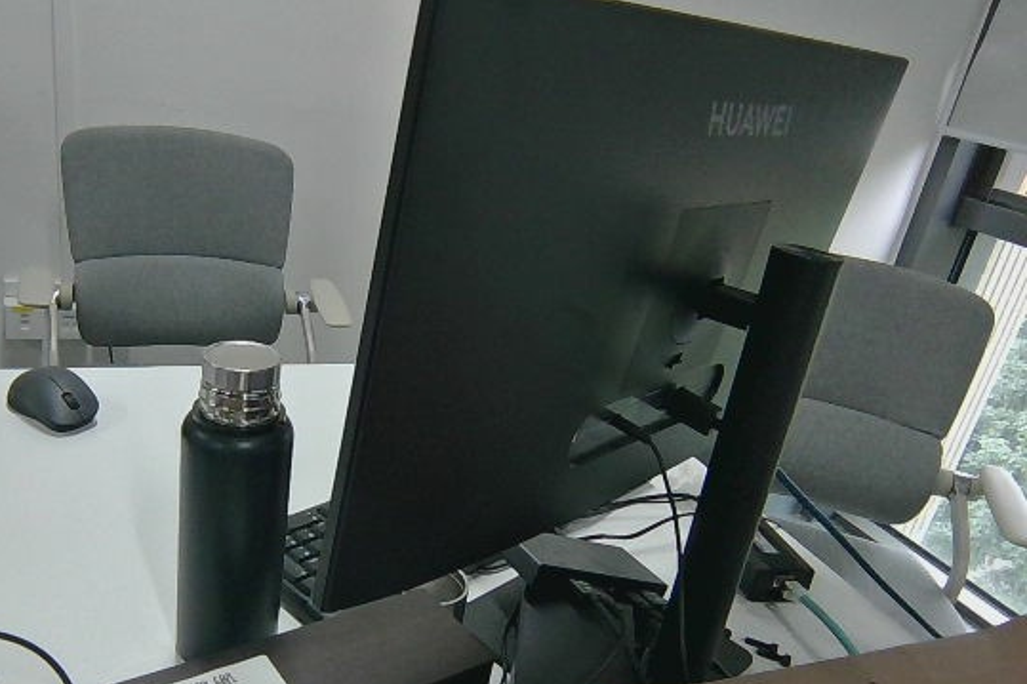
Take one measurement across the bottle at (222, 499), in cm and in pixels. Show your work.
Physical size ≈ 6.8 cm
Edge pixels: (179, 498), (287, 502)
Size in the image = √((287 − 179)² + (502 − 498)²) = 108 px
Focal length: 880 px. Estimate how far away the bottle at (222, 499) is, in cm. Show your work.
Depth = focal length × physical size / size in the image = 880 × 6.8 / 108 = 55.4 cm
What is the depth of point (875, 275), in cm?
145.6
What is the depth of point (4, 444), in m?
0.830
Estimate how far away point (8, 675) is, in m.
0.579
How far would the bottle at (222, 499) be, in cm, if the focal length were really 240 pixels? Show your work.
Depth = focal length × physical size / size in the image = 240 × 6.8 / 108 = 15.1 cm
